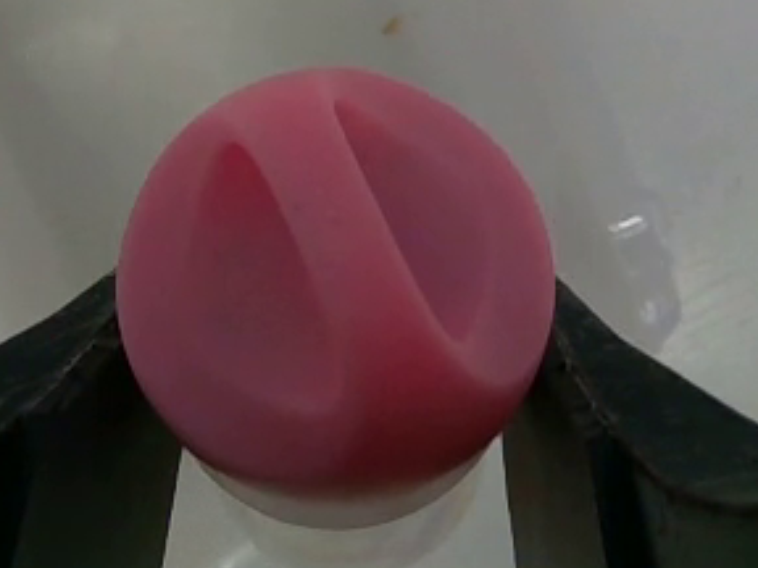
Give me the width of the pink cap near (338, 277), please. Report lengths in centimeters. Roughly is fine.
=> 4 cm
